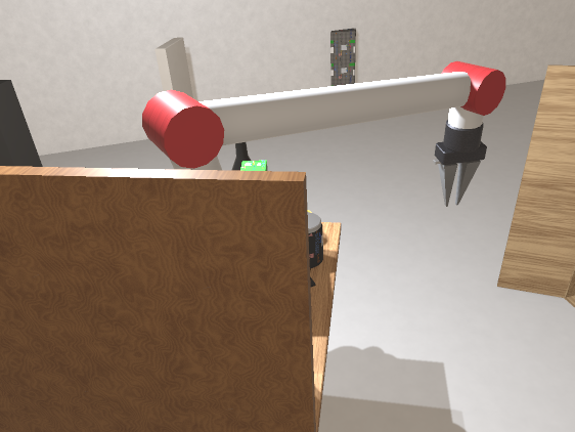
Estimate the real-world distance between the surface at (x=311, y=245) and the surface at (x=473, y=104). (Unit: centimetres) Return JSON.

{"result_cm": 49.2}

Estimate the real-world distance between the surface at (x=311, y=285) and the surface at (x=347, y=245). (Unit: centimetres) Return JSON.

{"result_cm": 138.8}

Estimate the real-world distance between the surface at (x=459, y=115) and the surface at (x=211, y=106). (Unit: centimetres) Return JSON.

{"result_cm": 51.6}

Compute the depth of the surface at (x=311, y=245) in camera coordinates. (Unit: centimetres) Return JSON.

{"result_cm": 115.5}

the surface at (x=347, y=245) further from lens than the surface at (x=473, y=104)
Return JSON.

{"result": true}

